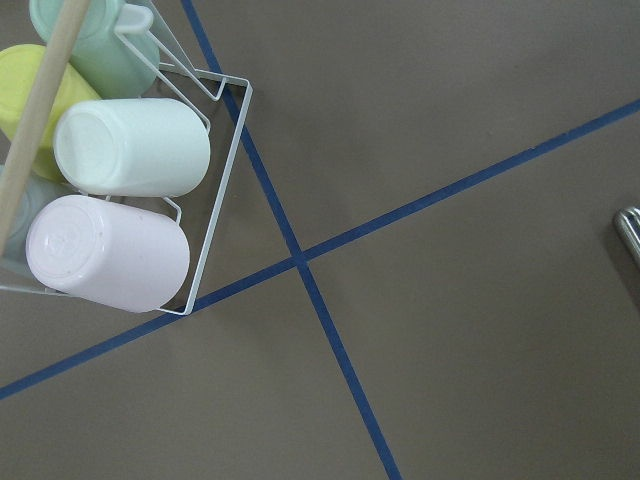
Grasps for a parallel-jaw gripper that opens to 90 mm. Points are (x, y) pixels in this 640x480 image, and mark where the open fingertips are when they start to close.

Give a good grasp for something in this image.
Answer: [[80, 319], [110, 185]]

